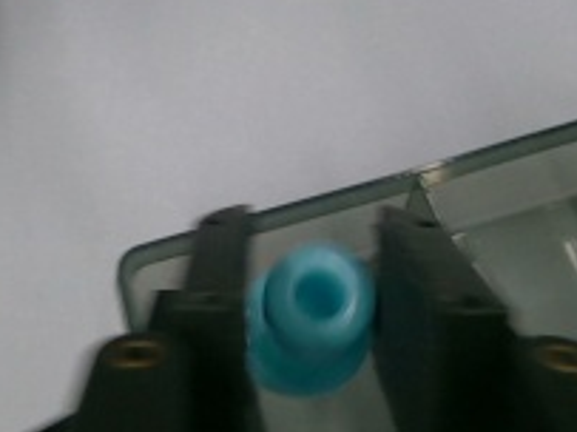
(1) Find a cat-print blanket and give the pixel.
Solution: Not visible
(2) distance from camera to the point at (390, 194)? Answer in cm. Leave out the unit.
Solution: 11.9
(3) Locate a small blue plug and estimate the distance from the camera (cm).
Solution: (305, 322), 8.8 cm
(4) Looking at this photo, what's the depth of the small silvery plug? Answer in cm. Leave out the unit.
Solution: Not in the image
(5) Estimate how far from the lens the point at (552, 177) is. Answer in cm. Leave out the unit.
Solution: 15.5
